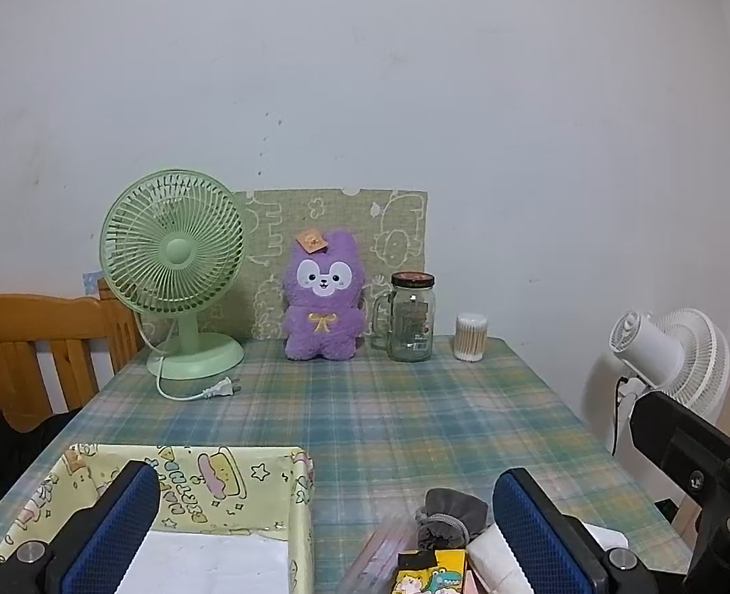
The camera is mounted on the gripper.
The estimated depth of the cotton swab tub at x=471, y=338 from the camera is seventy centimetres.
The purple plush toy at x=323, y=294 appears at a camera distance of sixty-eight centimetres.
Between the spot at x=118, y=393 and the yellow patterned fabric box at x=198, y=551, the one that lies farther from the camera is the spot at x=118, y=393.
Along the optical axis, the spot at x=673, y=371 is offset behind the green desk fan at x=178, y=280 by thirteen centimetres.
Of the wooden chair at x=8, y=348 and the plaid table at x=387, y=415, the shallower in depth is the plaid table.
